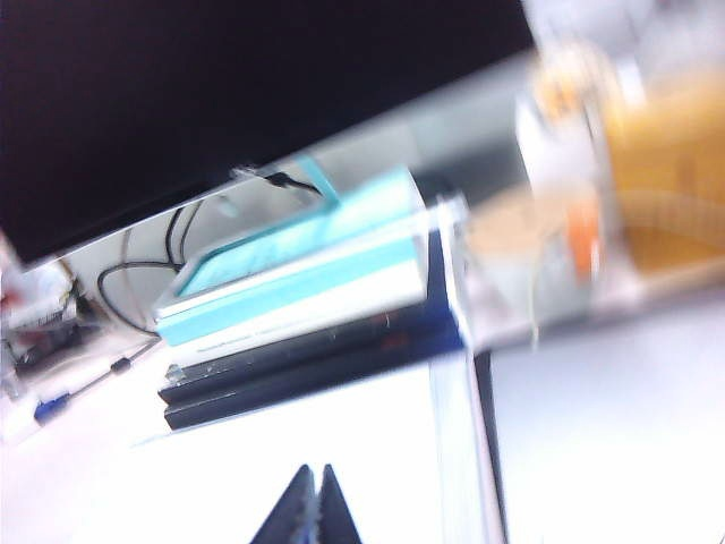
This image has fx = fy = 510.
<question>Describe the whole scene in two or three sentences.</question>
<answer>A tilted, blurry view shows a bright white work surface with a teal and white box resting on dark, flat items. A large black panel fills the upper left, with black cables against a pale wall behind the box. On the right are blurred objects, including something yellow-orange, and the dark tips of a gripper poke in at the bottom.</answer>
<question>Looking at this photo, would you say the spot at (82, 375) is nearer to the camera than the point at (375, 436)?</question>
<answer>No.</answer>
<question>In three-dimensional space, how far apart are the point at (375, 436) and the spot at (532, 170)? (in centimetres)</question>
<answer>Somewhere around 25.5 cm.</answer>
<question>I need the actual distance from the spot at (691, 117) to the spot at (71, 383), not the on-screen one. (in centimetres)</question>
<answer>My estimate is 76.0 cm.</answer>
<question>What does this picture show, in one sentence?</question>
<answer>It shows a cluttered, brightly lit work surface seen at a tilt from a gripper's camera, with a teal and white box, cables and a large black panel.</answer>
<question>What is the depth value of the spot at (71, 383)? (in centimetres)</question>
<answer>Somewhere near 70.6 cm.</answer>
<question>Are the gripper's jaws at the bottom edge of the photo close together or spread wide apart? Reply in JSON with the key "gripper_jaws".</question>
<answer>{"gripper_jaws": "close together"}</answer>
